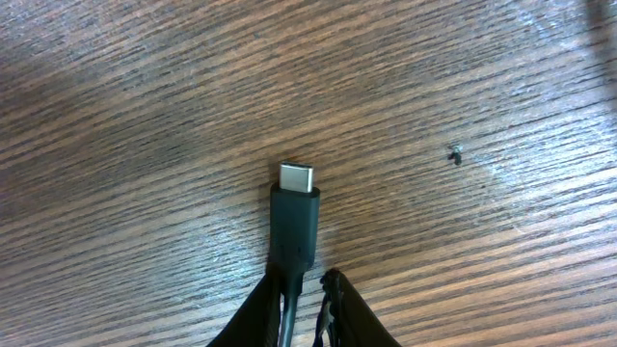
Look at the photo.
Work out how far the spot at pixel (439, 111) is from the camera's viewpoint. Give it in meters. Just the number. 0.073
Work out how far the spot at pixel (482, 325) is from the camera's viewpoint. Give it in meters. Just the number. 0.102
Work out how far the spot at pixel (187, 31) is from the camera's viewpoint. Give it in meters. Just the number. 0.067
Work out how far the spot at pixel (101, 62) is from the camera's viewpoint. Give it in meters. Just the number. 0.070
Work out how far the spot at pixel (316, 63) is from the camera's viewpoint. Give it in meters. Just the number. 0.069
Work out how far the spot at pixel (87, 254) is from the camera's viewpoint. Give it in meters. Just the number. 0.093
